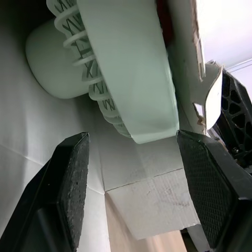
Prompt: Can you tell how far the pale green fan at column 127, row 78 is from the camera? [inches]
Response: Around 3.1 in

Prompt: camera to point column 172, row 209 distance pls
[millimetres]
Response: Around 178 mm

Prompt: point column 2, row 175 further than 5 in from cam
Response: No

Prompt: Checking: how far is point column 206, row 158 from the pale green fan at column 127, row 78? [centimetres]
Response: Around 4.1 cm

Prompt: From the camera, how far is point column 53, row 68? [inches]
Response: Around 4.7 in

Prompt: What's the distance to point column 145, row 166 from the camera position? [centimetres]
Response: Around 17.0 cm

